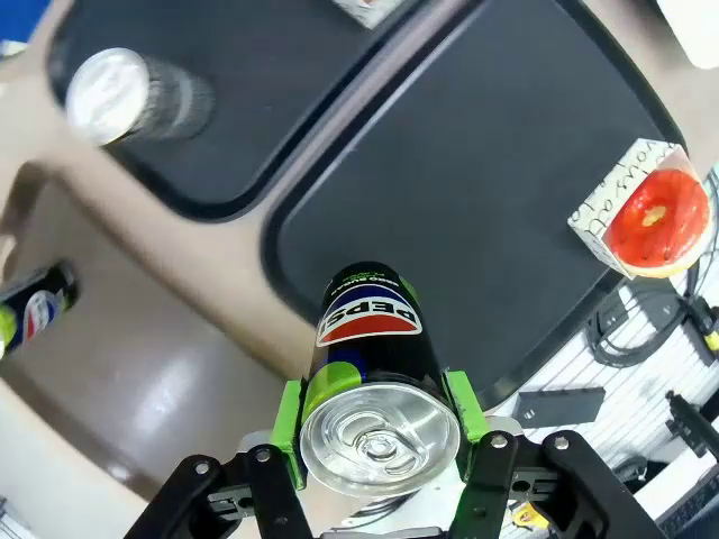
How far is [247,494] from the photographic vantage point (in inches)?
3.64

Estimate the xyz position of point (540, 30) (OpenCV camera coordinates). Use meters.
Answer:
(0.135, -0.203, 0.252)

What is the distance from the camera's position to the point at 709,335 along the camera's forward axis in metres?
0.489

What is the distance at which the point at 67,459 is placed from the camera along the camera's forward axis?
0.416 meters

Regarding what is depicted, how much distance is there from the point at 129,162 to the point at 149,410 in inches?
9.82

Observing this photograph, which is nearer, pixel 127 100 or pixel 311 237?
pixel 127 100

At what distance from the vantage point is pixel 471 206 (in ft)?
0.994

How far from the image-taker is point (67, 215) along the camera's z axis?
0.297 metres

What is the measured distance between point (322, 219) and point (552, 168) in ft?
0.613

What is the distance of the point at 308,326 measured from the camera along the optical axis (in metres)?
0.339

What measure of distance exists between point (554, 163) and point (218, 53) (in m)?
0.275

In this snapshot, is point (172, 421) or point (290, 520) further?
point (172, 421)

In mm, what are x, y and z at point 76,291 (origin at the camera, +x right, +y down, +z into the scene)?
(-277, 1, 319)

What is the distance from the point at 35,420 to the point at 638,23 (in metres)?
0.811

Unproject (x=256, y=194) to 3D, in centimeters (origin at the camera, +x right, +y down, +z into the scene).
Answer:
(-8.5, -7.3, 29.8)

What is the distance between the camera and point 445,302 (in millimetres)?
331

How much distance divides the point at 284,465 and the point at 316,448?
0.023 m

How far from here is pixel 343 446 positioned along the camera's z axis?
118 millimetres

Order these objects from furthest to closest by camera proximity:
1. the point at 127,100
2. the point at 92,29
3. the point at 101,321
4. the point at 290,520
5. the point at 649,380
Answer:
the point at 649,380 → the point at 101,321 → the point at 92,29 → the point at 127,100 → the point at 290,520

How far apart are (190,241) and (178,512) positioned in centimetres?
27.3

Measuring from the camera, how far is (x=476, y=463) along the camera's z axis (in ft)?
0.297

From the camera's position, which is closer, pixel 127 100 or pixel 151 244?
pixel 127 100

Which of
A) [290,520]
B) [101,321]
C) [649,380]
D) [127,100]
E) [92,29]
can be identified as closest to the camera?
[290,520]
